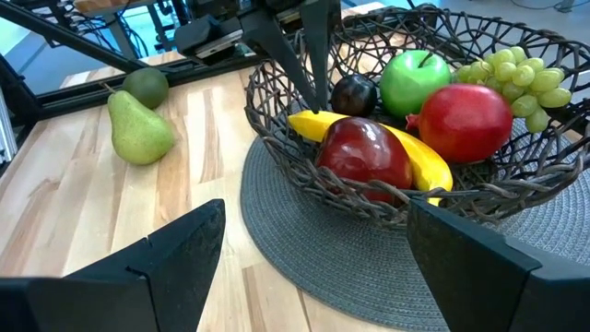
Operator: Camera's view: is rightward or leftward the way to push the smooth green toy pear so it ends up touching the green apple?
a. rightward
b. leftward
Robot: a
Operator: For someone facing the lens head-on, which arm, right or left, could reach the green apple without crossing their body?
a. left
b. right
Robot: a
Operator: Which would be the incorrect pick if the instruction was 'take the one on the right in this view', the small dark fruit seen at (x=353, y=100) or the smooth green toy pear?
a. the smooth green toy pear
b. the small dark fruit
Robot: a
